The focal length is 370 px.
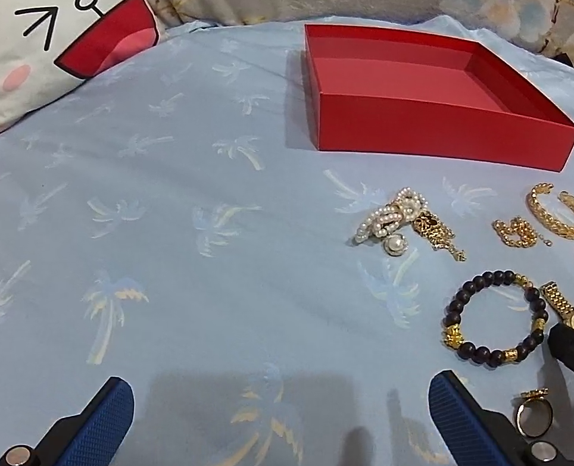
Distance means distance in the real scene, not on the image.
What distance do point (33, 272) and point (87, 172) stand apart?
0.11m

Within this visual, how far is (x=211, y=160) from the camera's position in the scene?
270 millimetres

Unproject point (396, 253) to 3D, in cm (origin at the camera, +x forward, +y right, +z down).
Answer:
(19.9, 6.1, 1.1)

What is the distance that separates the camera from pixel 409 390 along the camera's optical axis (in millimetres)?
144

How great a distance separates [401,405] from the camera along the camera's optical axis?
139 mm

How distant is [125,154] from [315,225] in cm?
17.7

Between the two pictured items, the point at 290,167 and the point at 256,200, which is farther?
the point at 290,167

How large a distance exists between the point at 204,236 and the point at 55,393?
12.2cm

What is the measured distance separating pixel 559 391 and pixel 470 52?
45.0 cm

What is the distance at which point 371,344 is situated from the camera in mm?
161

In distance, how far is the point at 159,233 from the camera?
0.21 m

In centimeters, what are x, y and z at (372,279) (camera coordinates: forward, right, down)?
(18.8, 4.5, 2.4)

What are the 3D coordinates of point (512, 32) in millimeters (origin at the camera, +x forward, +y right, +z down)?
(484, 393, -364)

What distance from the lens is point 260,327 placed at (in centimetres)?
16.8

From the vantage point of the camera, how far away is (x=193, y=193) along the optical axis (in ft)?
0.79

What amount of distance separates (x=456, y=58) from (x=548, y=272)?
362 mm

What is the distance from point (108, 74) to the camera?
43.7cm

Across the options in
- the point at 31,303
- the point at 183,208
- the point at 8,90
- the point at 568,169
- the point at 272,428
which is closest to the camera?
the point at 272,428

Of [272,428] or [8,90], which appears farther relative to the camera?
[8,90]

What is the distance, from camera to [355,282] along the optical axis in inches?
7.34

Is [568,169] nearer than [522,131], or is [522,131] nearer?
[522,131]

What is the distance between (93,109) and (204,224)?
0.26m

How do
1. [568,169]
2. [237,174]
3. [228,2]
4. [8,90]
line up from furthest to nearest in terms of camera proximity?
[228,2] → [8,90] → [568,169] → [237,174]
